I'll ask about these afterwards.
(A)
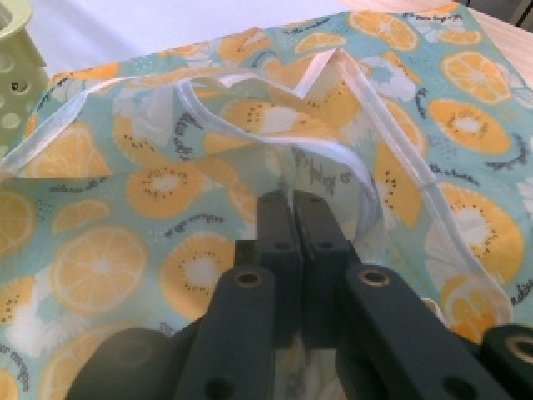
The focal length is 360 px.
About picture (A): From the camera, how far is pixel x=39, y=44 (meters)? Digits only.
0.289

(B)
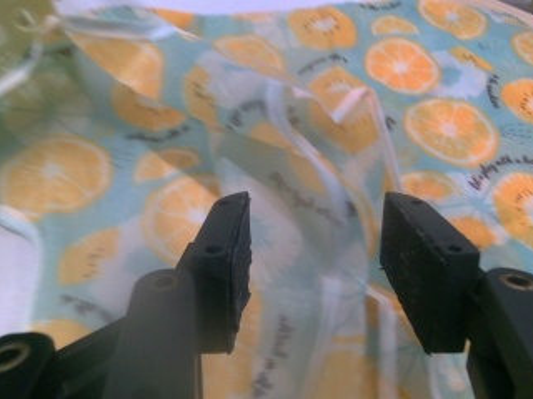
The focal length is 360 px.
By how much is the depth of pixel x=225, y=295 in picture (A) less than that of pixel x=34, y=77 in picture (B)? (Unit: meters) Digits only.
0.113

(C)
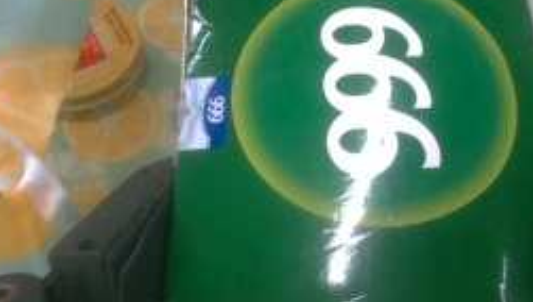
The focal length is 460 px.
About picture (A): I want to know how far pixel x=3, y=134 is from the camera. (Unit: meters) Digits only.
0.193

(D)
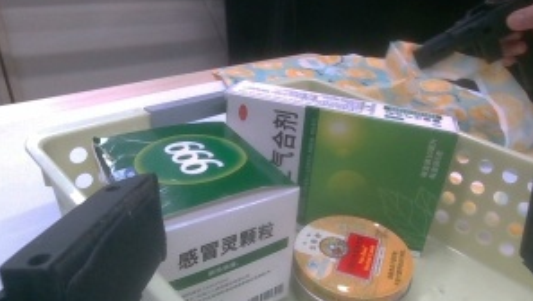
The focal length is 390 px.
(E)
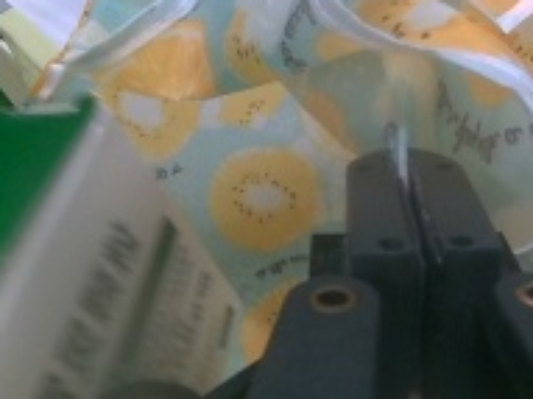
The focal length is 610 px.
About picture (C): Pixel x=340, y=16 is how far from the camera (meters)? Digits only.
0.083

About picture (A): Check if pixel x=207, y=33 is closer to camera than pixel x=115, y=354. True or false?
false

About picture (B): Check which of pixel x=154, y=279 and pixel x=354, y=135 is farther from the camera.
pixel x=354, y=135

